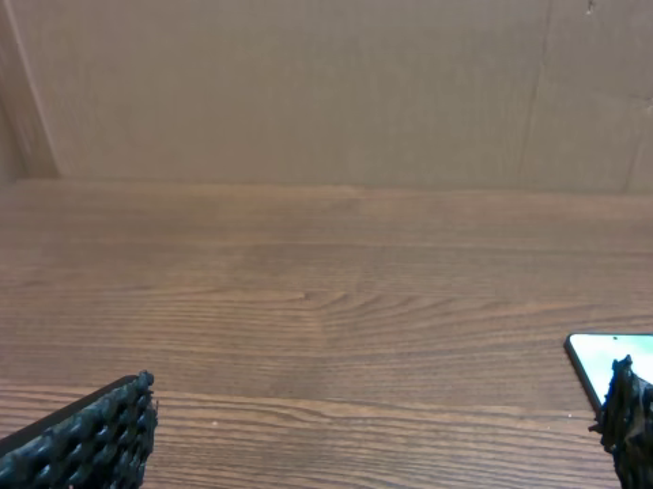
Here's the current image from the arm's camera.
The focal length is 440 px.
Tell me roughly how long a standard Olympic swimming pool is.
An Olympic swimming pool is 50 metres long.

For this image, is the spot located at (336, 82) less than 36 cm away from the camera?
No

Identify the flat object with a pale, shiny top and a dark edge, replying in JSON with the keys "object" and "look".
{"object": "unclear, possibly a phone or small tablet", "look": "flat, with a bright pale top and a dark edge, partly out of view"}

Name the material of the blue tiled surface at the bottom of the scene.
It's brown wood grain, not blue tile.

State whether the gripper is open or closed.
The gripper is open, with its two dark fingers wide apart.

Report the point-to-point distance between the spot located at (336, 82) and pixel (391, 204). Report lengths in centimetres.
17.1

